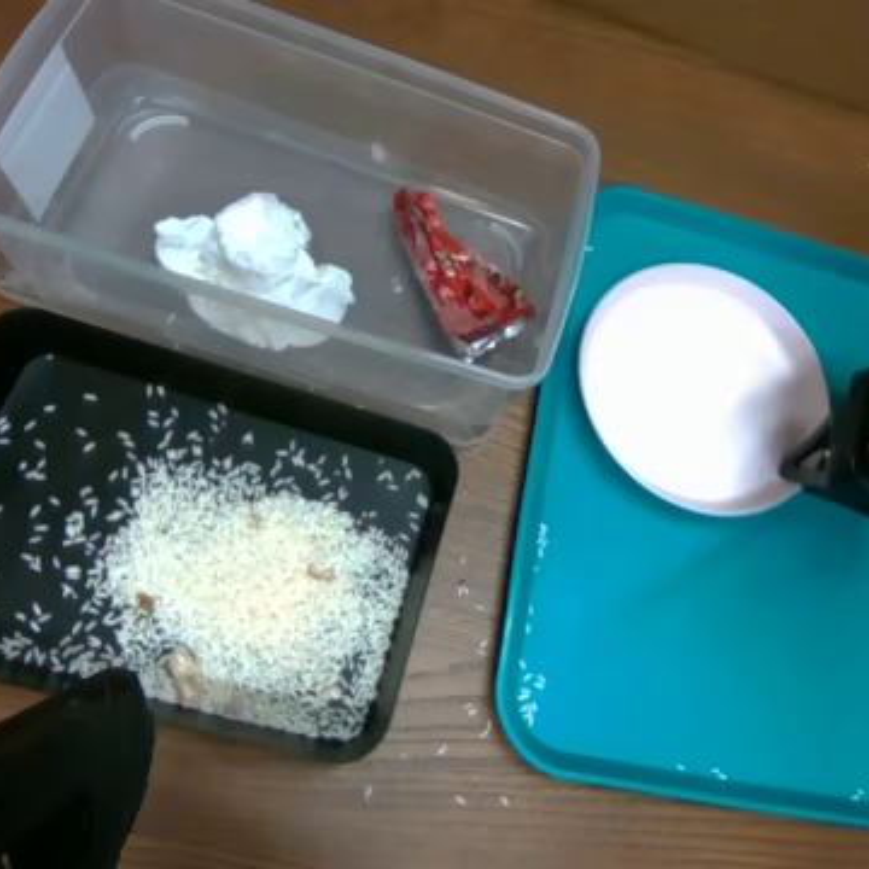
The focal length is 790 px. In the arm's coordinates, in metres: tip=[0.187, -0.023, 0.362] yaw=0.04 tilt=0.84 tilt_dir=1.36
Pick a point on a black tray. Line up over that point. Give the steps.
Black tray: pixel (30, 336)
Spot straight below the gripper: (345, 719)
Offset right in the image ~ -0.192 m
Offset up in the image ~ 0.198 m
Image right, in the arm's axes = (cos(yaw), sin(yaw)) = (cos(0.04), sin(0.04)) = (0.999, 0.040)
Image up, in the arm's axes = (-sin(yaw), cos(yaw)) = (-0.040, 0.999)
Move = offset right * image right + offset up * image up = -0.192 * (0.999, 0.040) + 0.198 * (-0.040, 0.999) = (-0.200, 0.190) m
Target = tip + move = (0.187, -0.023) + (-0.200, 0.190) = (-0.013, 0.167) m
Distance to move = sqrt((-0.200)**2 + 0.190**2) = 0.276 m
Lined up already (within 0.02 m)? 0.276 >= 0.02, so no
